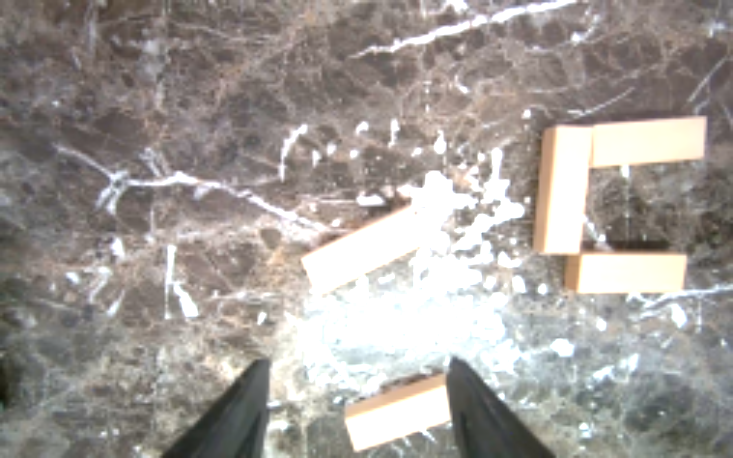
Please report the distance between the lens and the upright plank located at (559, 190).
193 mm
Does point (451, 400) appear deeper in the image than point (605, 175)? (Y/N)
N
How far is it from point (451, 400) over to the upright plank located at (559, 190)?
176 mm
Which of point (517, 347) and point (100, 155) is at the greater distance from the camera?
Point (517, 347)
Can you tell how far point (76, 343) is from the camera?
199 mm
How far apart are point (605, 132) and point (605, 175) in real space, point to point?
37 mm
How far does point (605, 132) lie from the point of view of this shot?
190 mm
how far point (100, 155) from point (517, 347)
356 mm
